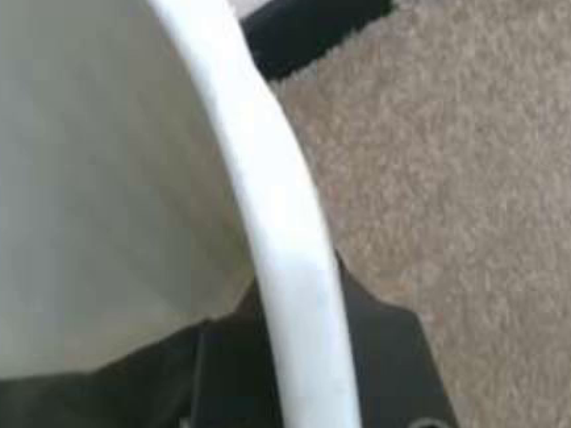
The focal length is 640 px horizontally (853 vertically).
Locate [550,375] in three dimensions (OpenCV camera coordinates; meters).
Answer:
(0.146, 0.067, 0.356)

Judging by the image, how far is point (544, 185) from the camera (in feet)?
1.327

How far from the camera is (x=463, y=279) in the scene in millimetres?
399

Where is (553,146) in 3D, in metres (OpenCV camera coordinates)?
(0.169, -0.032, 0.412)

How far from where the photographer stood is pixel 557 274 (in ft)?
1.239

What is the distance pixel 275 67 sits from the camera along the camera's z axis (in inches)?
20.81

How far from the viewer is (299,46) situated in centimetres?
52.5

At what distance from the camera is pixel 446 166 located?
1.432 feet

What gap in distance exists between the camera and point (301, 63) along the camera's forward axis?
530 millimetres

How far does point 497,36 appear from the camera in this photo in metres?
0.458

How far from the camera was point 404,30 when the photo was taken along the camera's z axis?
489 millimetres
